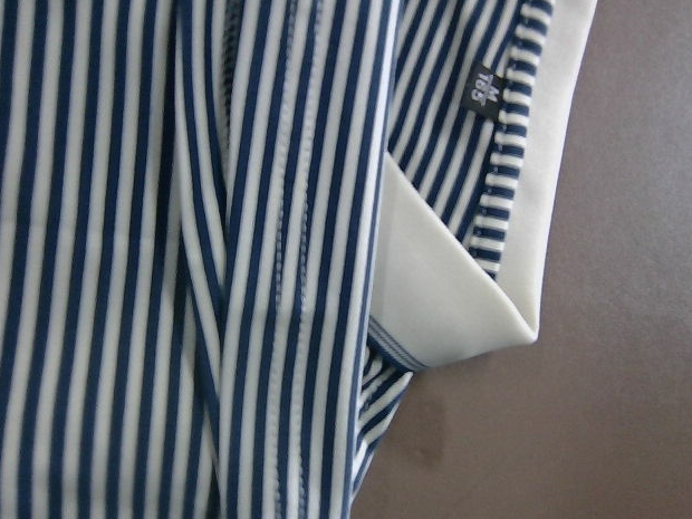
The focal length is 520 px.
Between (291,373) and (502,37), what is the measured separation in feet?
0.39

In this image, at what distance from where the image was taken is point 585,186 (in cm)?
18.9

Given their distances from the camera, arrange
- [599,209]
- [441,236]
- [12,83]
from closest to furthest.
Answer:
[12,83] → [441,236] → [599,209]

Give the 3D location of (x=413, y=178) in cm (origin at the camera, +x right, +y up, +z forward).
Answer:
(2.1, 2.5, 15.7)

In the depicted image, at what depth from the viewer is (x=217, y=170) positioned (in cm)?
13.1

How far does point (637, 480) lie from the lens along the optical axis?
0.684 ft

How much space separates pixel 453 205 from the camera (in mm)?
161

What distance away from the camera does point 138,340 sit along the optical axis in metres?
0.13

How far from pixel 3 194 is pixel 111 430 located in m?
0.06

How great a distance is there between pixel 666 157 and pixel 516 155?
0.278 feet

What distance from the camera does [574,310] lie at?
0.626 ft

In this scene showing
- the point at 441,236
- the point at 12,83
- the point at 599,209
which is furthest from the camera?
the point at 599,209

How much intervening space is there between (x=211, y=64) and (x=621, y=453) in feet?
0.67

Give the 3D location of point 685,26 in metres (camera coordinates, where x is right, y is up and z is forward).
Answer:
(0.135, 0.092, 0.203)

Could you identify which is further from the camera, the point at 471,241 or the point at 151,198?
the point at 471,241

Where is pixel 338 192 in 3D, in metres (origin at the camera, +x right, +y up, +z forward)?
(-0.002, 0.017, 0.129)

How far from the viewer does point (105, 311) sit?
129 millimetres

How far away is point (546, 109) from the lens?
168 mm

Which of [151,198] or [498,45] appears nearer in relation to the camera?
[151,198]

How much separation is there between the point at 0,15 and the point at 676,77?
0.744 ft

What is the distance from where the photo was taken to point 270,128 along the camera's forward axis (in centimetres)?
12.5

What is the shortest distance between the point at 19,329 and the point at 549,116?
0.540ft

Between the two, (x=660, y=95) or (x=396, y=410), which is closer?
(x=396, y=410)
